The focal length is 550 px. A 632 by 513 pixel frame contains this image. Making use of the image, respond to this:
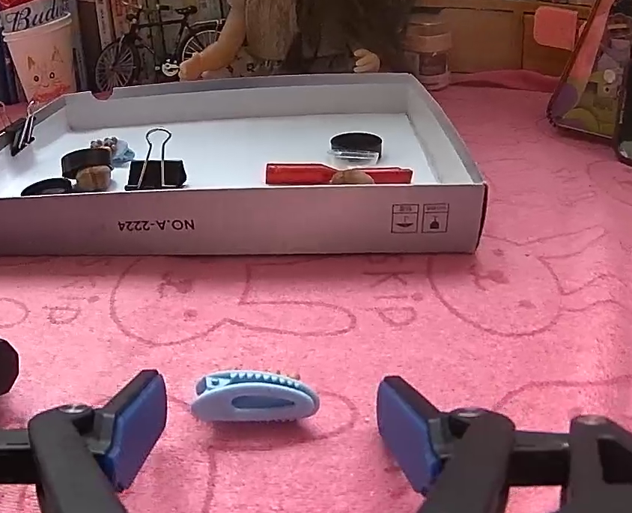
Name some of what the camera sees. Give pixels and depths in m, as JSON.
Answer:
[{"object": "light blue hair clip", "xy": [255, 407], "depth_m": 0.168}, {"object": "box lid", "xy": [207, 228], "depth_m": 0.253}]

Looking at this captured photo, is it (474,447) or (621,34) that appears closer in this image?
(474,447)

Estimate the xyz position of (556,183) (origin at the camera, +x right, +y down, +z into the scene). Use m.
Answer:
(0.154, -0.046, 0.332)

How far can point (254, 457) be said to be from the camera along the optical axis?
0.532 ft

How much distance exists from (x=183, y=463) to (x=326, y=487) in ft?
0.144

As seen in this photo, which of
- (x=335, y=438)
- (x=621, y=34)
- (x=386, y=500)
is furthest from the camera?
(x=621, y=34)

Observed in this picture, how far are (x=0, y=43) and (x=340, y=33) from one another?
0.414 metres

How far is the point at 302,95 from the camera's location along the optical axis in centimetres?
44.2

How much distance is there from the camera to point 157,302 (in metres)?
0.231

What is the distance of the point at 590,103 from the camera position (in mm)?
389

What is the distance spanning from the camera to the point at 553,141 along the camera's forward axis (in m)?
0.398

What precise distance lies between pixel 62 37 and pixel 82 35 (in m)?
0.072

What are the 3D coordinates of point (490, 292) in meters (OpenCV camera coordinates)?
(0.076, 0.016, 0.233)

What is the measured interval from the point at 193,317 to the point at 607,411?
0.163 meters

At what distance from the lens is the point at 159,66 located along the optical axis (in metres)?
0.582

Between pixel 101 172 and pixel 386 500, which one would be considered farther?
pixel 101 172

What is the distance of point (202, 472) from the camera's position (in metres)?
0.157

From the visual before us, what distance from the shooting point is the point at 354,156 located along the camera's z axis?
34.6cm
